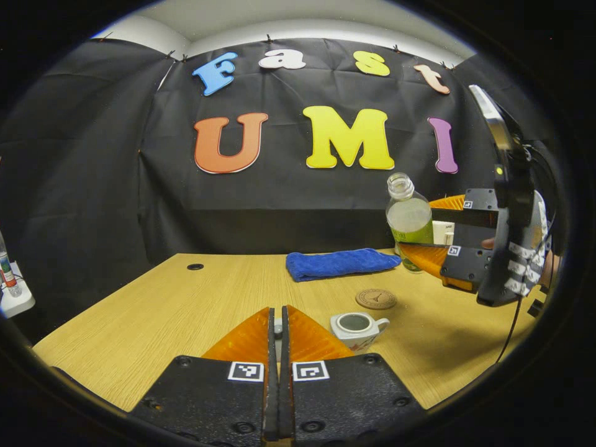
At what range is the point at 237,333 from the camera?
96mm

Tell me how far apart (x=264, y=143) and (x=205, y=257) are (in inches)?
20.70

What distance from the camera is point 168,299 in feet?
1.067

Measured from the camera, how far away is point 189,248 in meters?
0.710

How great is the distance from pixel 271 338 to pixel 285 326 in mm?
16

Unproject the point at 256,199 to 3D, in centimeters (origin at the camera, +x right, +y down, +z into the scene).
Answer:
(-14.6, -9.7, 69.0)

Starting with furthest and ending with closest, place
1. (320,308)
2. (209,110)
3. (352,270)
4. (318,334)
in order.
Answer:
(209,110) → (352,270) → (320,308) → (318,334)

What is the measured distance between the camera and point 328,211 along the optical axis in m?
0.701

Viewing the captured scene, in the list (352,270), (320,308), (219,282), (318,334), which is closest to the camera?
(318,334)

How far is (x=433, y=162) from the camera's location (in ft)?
2.243

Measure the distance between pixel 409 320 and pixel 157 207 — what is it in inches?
35.89

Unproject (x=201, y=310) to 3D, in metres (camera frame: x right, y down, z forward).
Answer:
(-0.177, 0.187, 0.307)

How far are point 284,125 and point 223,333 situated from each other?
2.490 ft

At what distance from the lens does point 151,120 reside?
1.936ft

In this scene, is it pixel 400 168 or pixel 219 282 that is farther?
pixel 400 168

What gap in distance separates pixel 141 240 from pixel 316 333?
0.847 meters

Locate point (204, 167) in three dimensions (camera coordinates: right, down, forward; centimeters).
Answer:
(-35.0, -24.6, 67.1)

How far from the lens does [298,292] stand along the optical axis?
422 millimetres

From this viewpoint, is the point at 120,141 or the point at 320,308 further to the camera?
the point at 120,141

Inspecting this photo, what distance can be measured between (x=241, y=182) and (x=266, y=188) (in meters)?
0.098

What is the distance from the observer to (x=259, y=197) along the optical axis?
690mm

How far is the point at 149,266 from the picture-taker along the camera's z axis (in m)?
0.664
